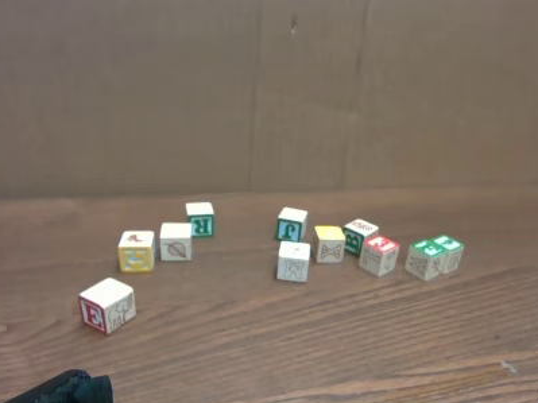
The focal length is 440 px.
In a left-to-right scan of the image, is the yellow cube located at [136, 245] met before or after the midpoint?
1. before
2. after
1
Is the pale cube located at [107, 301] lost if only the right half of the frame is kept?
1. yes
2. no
1
